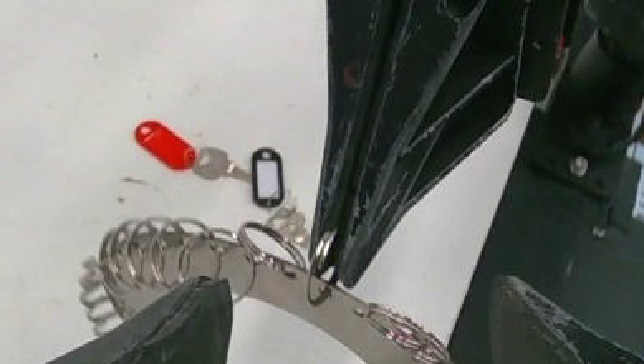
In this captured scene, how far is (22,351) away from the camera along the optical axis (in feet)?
1.301

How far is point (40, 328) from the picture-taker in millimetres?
404

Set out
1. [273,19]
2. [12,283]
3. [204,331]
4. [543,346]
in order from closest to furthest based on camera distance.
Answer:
[543,346], [204,331], [12,283], [273,19]

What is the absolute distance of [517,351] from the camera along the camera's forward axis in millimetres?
119

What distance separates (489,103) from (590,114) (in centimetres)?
36.9

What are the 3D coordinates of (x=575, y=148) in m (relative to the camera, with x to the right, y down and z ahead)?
(0.188, -0.025, 0.524)

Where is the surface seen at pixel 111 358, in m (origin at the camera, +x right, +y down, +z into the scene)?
(-0.028, 0.024, 0.099)

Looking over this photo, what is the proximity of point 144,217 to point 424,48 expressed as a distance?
328 mm

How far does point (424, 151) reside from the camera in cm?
18.8

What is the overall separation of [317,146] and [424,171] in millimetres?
308

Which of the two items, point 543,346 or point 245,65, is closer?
point 543,346

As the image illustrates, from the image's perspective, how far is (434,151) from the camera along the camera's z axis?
19.7cm

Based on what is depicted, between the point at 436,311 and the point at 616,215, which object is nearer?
the point at 436,311

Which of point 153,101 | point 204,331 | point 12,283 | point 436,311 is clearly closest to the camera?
point 204,331

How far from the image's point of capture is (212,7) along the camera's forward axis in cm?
54.8

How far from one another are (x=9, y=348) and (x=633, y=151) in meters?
0.450

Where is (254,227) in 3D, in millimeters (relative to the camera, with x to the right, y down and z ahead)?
(-42, 29, 453)

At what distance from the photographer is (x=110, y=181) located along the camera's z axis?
1.516 ft

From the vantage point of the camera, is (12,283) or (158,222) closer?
(12,283)

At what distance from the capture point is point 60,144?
47.0cm

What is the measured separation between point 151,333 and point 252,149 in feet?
1.270

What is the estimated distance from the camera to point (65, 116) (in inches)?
18.95

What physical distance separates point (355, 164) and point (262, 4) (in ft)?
1.350
